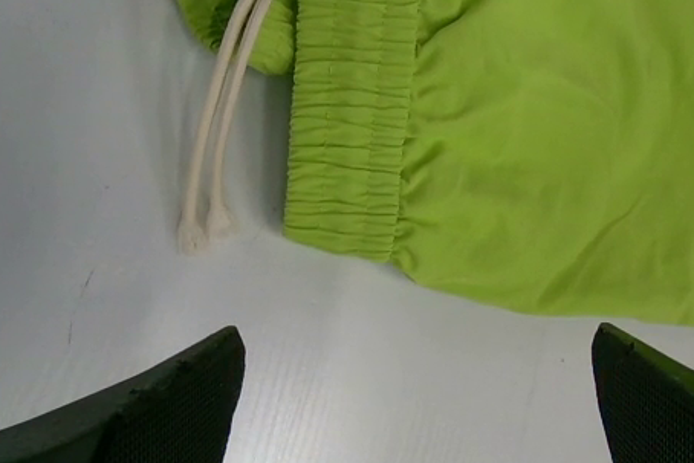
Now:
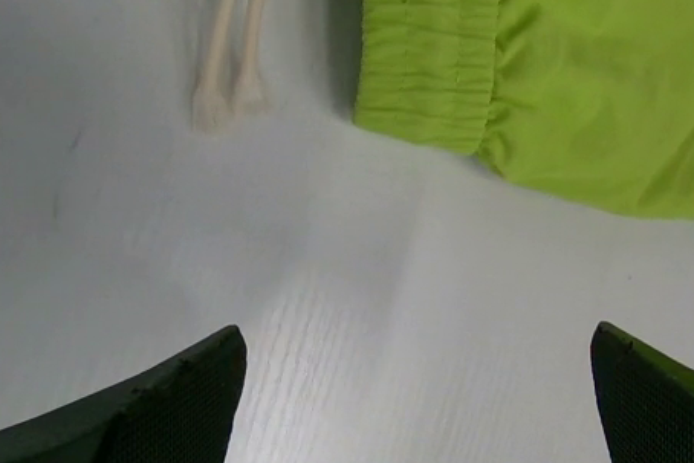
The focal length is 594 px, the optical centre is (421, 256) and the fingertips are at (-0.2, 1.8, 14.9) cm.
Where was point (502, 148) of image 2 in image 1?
[409, 259]
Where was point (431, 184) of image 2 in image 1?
[354, 287]
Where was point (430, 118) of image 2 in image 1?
[344, 235]
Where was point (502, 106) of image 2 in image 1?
[407, 225]
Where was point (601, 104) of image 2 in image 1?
[495, 221]
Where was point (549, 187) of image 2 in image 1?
[456, 290]
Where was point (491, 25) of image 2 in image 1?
[396, 162]
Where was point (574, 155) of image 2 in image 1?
[472, 264]
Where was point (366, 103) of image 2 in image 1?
[290, 223]
